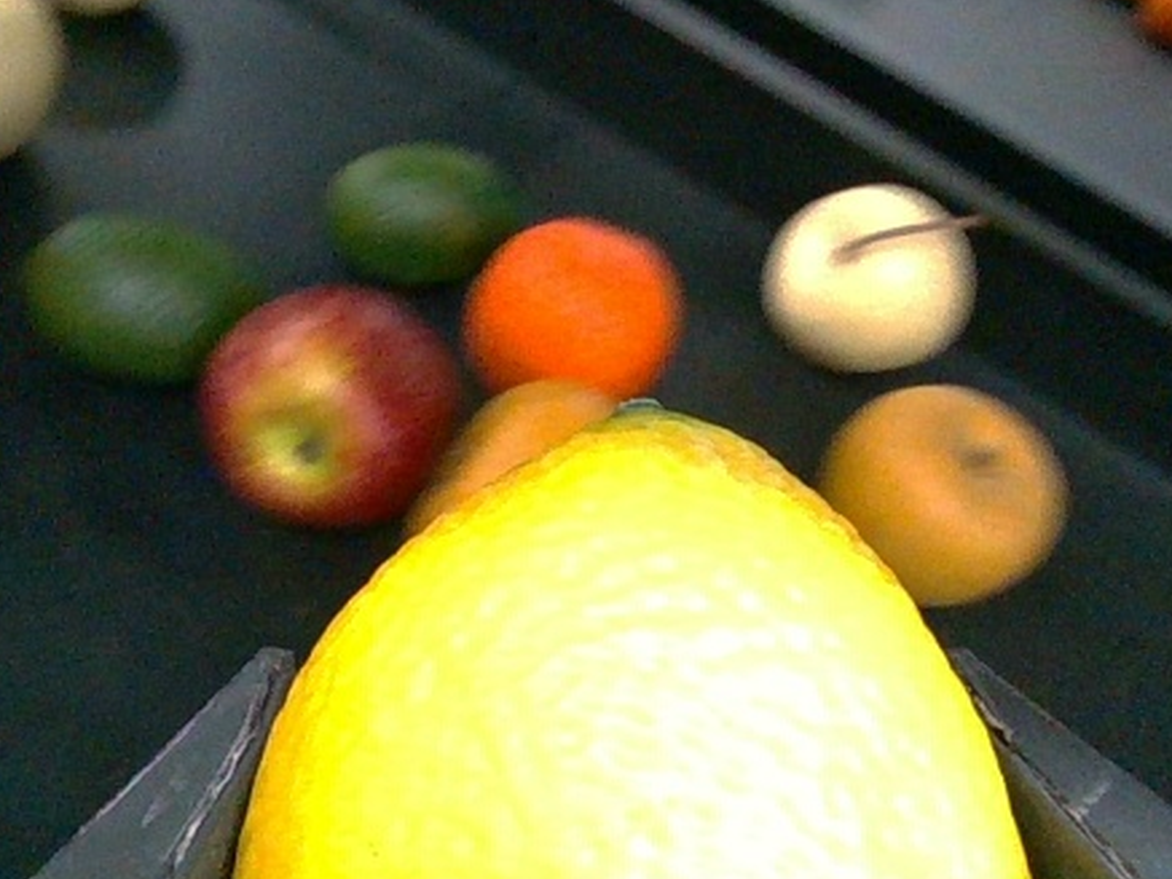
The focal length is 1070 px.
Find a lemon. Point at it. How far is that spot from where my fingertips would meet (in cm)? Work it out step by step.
Where the fingertips would meet: at (601, 692), depth ≈ 10.0 cm
Lemon: at (639, 789), depth ≈ 6.5 cm
Forward = object depth − fingertip depth = 6.5 − 10.0 = -3.5 cm
Right of the fingertips ≈ 0.0 cm
Down from the fingertips ≈ -0.2 cm
Total distance = √(forward² + right² + down²) = √((-3.5)² + 0.0² + (-0.2)²) = 3.5 cm
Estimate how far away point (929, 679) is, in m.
0.08
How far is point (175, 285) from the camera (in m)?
0.37
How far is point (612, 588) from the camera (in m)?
0.07
